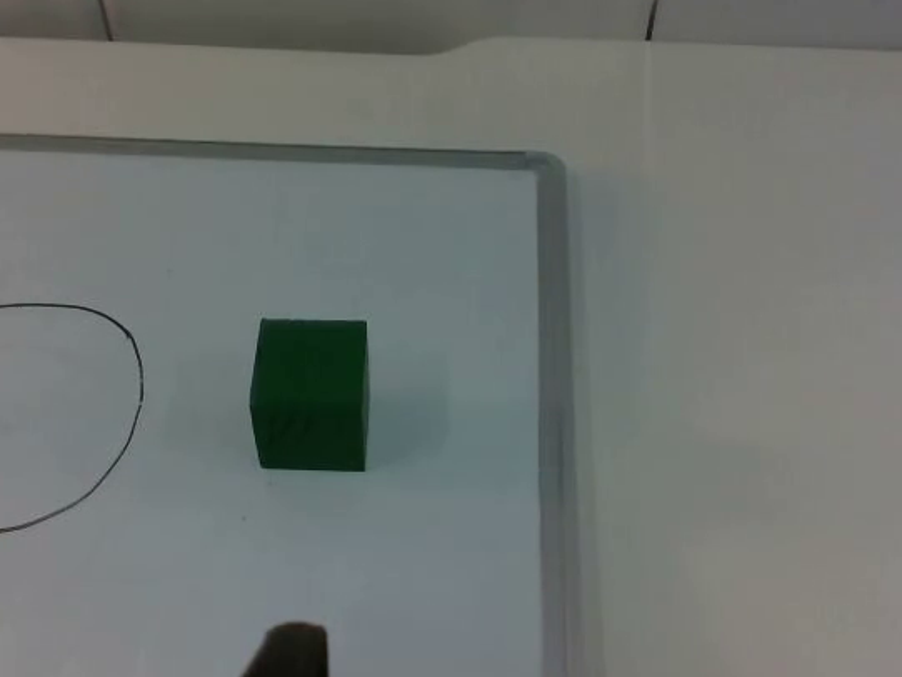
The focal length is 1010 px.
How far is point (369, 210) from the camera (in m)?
0.59
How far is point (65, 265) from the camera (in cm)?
56.6
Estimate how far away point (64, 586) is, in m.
0.43
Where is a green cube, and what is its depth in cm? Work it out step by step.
Location: (312, 366)
Endpoints: (309, 320), (309, 469)
Apparent size = 469 - 320 = 149 px
Actual size ≈ 6.8 cm
Distance from the camera = focal length · actual size / apparent size = 1010 · 6.8 / 149 = 46.1 cm
